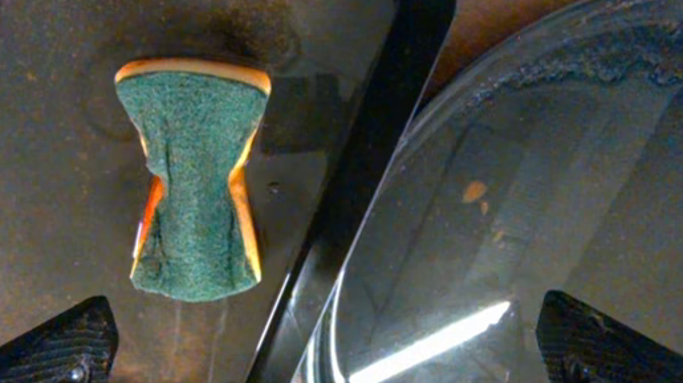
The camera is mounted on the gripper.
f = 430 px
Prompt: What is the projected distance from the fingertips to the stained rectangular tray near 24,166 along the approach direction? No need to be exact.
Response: 90 millimetres more.

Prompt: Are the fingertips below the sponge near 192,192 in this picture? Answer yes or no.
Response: Yes.

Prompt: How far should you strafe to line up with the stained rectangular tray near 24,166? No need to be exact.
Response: 128 millimetres to the left, roughly.

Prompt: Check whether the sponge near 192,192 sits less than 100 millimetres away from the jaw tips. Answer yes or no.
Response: yes

